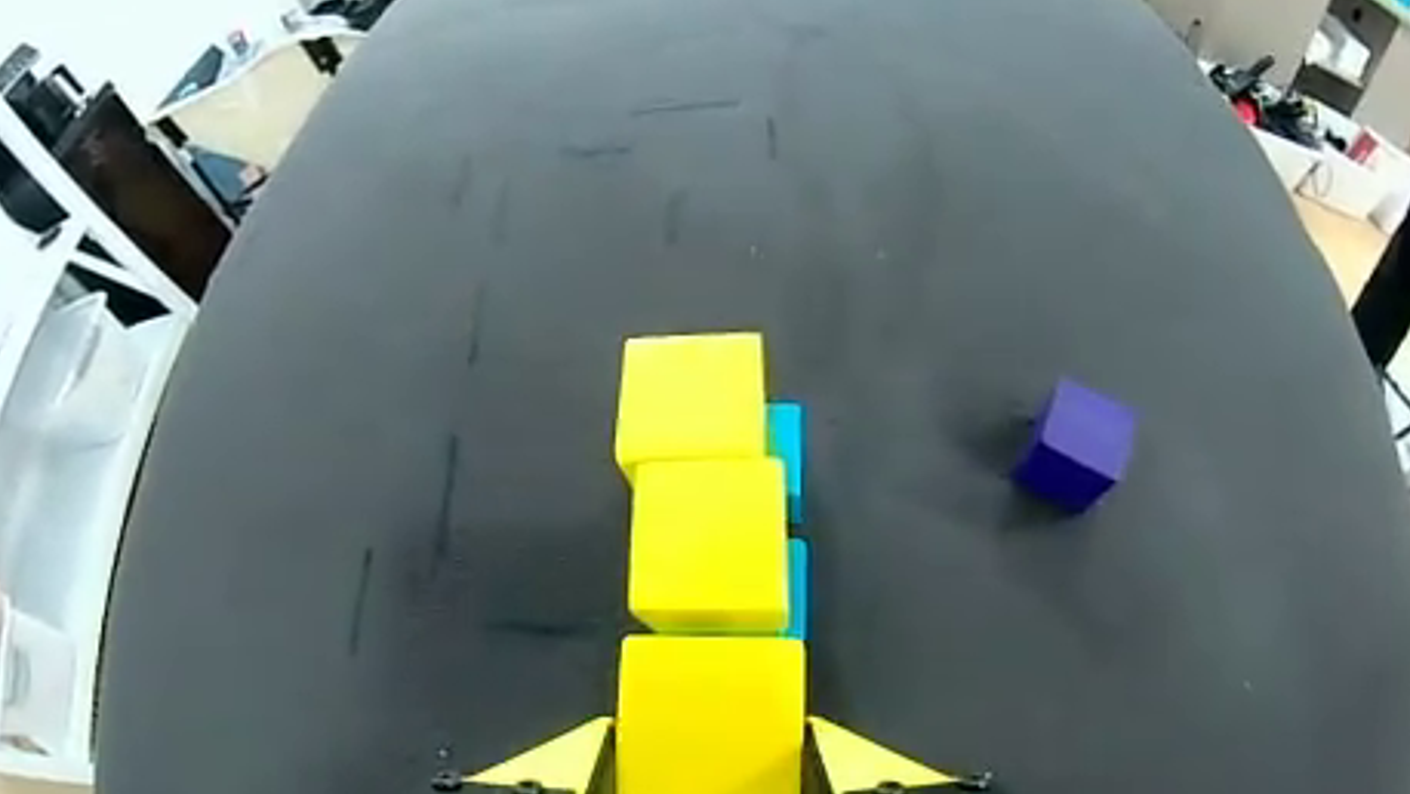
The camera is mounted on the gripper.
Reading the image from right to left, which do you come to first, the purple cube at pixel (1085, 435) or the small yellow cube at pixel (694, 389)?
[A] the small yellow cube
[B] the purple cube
B
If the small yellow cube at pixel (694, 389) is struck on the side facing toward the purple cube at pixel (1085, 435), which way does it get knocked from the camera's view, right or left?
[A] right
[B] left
B
